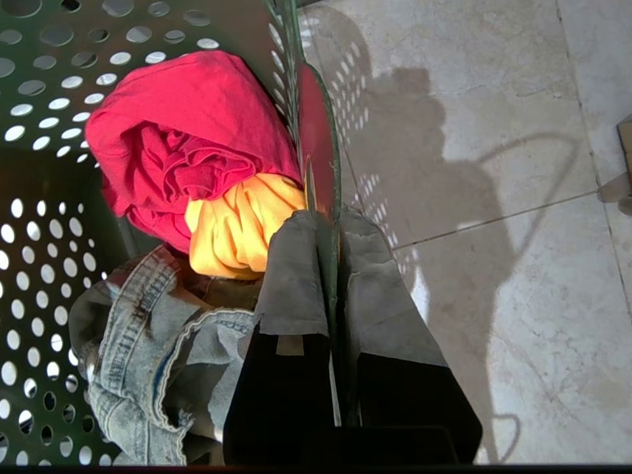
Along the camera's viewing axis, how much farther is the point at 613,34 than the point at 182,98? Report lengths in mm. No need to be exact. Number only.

366

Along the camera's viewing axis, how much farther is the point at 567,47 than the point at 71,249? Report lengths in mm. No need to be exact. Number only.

325

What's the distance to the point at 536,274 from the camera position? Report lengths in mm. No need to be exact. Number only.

673

